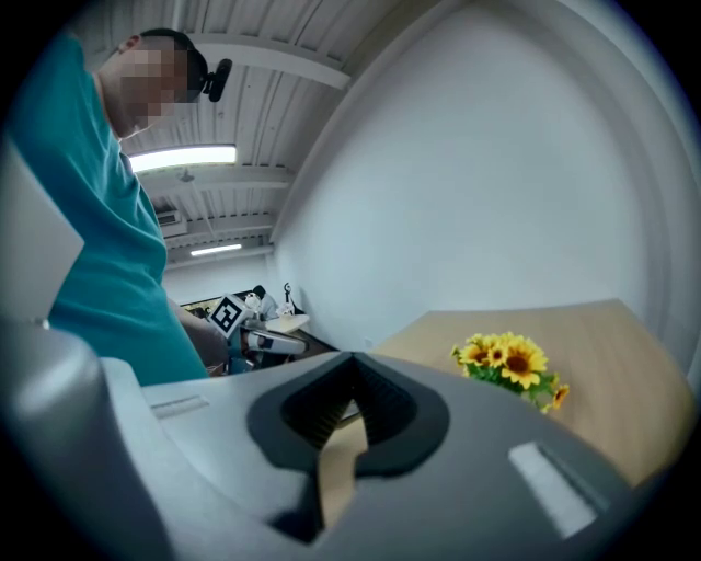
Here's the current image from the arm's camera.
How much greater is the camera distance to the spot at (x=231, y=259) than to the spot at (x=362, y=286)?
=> by 8.5 feet
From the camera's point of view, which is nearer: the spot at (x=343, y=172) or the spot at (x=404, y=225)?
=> I'd say the spot at (x=404, y=225).
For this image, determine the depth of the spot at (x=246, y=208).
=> Its depth is about 10.0 feet.
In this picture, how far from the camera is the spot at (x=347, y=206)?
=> 4.8 feet from the camera.
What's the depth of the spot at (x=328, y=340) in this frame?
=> Maybe 8.2 feet.
